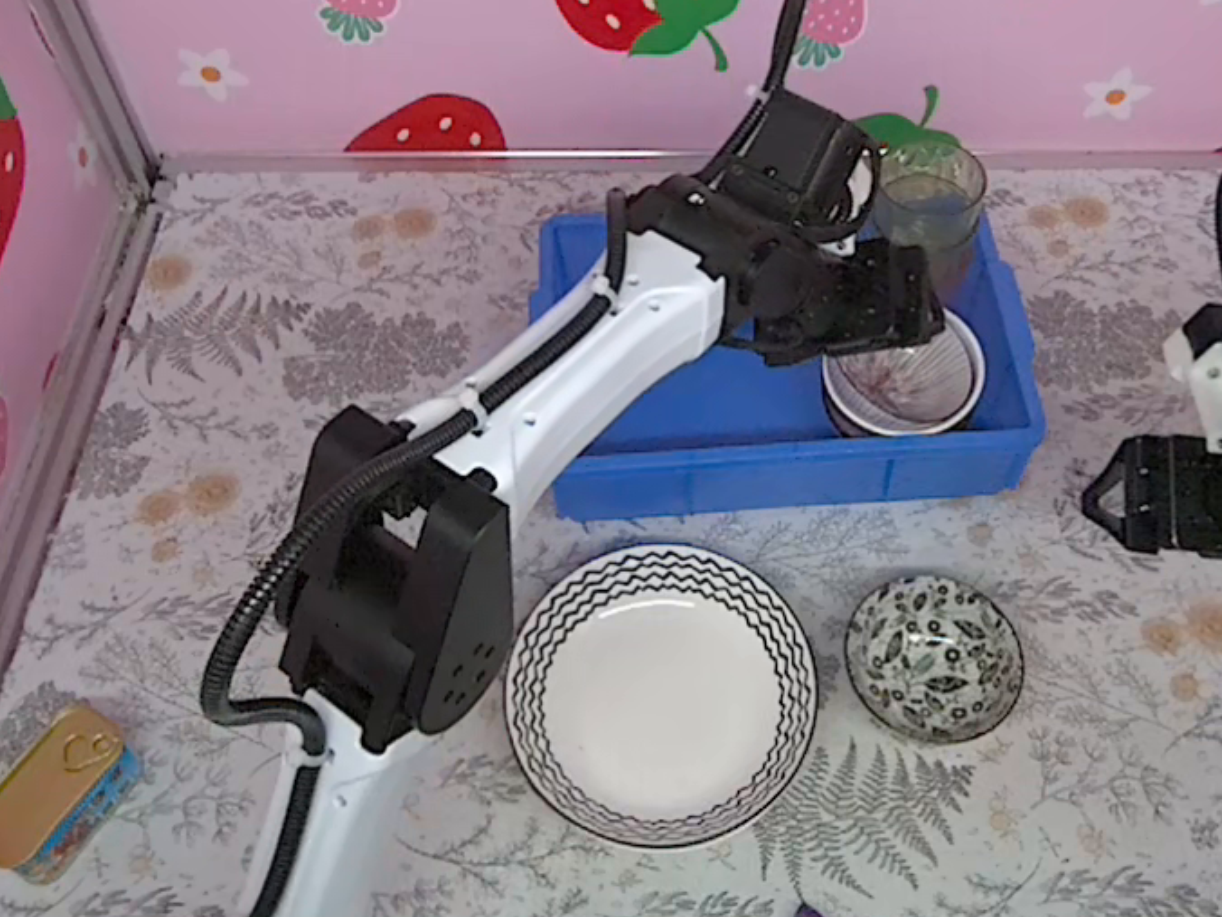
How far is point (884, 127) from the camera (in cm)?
123.6
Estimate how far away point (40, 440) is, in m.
1.105
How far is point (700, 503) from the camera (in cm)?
100.2
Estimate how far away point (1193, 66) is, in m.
1.196
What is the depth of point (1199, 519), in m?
0.744
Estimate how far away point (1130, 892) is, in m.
0.834
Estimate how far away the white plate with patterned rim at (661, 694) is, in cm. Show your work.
Edge pixels: (661, 541), (661, 847)
Physical span: about 20.1 cm
Apparent span = 847 - 541 = 306 px
Focal length: about 1320 px
Depth = focal length * physical span / apparent span = 1320 * 20.1 / 306 = 86.7 cm
